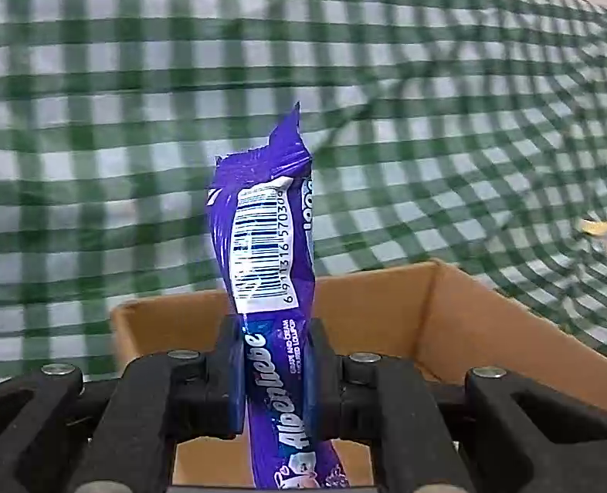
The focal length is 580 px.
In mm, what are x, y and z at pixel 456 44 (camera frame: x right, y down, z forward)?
(234, -301, 809)

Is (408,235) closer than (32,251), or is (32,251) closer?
(32,251)

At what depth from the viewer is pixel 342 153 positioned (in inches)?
28.61

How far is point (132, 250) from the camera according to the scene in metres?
0.596

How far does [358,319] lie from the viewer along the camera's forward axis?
0.476 metres

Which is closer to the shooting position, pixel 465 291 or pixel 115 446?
pixel 115 446

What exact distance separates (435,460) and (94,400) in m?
0.056

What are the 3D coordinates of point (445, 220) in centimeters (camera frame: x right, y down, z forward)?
(18.3, -3.2, 72.3)

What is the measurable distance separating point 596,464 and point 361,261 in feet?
1.980

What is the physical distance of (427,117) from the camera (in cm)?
78.8

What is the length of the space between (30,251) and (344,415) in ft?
1.746

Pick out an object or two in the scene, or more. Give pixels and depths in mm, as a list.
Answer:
- purple candy stick [268, 248]: 143 mm

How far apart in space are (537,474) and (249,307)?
85mm

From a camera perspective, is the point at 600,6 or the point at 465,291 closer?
the point at 465,291

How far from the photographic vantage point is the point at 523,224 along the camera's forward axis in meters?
0.854

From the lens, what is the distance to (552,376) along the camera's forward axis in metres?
0.390

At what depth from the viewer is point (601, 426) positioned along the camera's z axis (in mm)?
77

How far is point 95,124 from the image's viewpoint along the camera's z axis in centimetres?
57.5
